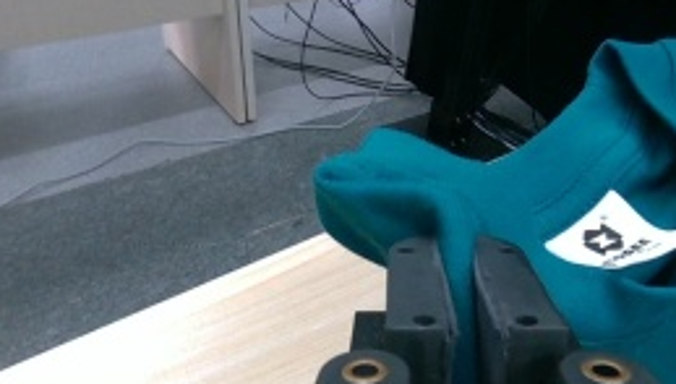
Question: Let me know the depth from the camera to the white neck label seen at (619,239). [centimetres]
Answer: 13.7 centimetres

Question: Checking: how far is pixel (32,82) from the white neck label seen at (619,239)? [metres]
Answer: 2.026 metres

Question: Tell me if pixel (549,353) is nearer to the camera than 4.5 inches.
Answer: Yes

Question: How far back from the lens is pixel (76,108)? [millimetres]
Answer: 1765 millimetres

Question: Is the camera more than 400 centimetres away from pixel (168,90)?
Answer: No

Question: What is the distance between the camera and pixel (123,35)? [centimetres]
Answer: 215.7 centimetres

